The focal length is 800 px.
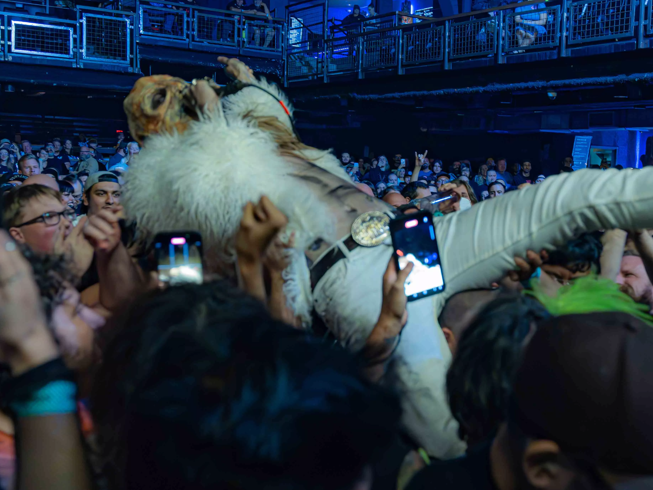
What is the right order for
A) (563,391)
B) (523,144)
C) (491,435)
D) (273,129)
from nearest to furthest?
1. (563,391)
2. (491,435)
3. (273,129)
4. (523,144)

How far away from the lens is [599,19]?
1064 cm

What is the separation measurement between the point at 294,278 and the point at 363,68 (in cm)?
1332

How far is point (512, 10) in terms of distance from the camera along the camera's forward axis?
12004 millimetres

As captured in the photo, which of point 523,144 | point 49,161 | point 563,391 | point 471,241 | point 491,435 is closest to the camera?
point 563,391

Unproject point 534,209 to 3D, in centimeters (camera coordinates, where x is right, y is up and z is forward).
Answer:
(59, 10, 221)

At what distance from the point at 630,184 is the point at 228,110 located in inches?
53.5

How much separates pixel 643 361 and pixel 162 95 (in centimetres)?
216

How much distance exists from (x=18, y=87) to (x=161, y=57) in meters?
2.84

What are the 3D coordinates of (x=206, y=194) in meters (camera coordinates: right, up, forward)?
(-0.33, 0.14, 2.27)

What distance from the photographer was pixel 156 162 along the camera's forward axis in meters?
2.47

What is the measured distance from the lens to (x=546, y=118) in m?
15.2

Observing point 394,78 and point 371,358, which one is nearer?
point 371,358

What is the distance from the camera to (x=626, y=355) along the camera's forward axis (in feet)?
3.55

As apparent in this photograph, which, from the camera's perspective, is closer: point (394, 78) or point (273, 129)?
point (273, 129)

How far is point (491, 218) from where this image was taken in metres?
2.30

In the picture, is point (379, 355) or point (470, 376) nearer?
point (470, 376)

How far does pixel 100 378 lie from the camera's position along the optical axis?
1053 millimetres

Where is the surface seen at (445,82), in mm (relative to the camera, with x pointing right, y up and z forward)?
(2034, 2758, 13440)

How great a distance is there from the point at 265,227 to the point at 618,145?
558 inches

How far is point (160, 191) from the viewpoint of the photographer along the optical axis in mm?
2380

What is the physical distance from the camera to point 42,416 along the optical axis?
1.03m

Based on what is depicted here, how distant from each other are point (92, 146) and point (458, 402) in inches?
647
